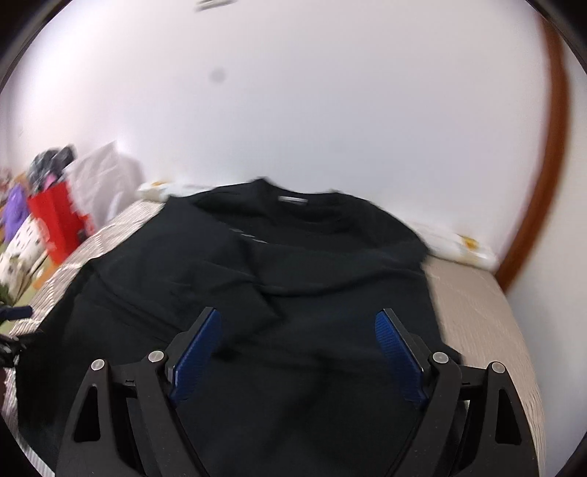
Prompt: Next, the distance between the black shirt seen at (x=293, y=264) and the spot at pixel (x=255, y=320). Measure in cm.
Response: 11.5cm

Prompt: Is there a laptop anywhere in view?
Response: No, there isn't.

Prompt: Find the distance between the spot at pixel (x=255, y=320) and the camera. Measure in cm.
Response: 23.2cm

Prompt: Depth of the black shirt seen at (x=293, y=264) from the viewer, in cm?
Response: 32.4cm

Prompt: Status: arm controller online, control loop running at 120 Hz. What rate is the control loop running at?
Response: 120 Hz

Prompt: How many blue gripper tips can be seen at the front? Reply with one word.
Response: Two

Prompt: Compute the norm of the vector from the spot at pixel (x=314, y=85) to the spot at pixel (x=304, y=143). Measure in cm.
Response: 12.2cm

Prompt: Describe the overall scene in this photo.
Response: A black garment lies loosely spread over a light-coloured surface, with a plain white wall behind it. Two dark gripper arms with blue parts reach in from the bottom of the view. Assorted colourful items sit off to the left.

